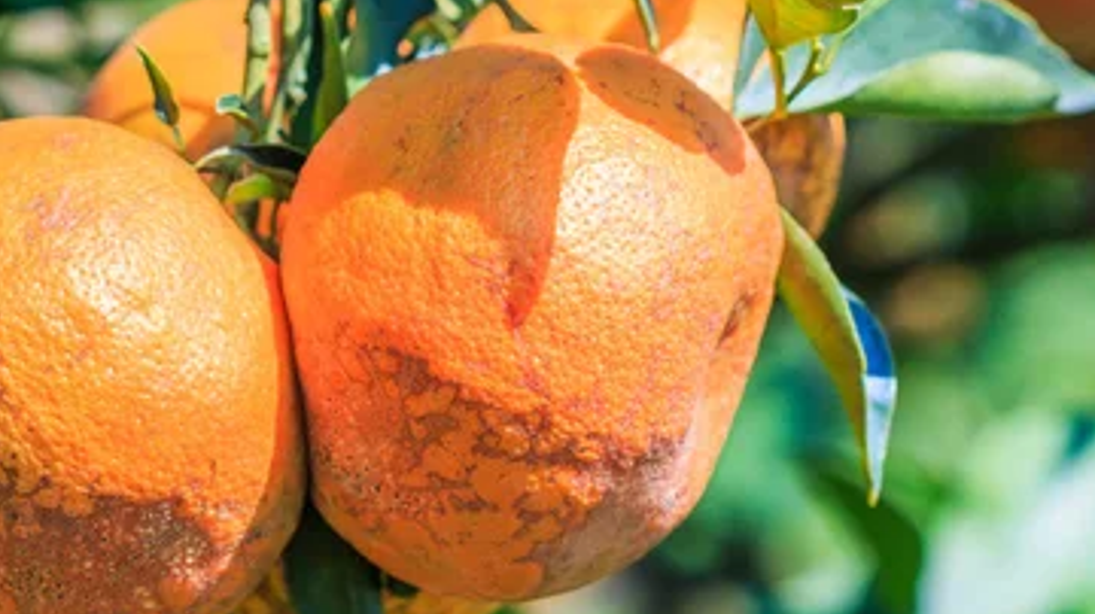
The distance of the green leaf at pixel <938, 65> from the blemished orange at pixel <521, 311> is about 9.3 centimeters.
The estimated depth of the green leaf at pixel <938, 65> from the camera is 45.4 centimeters.
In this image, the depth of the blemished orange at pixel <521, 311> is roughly 39.0 centimeters.
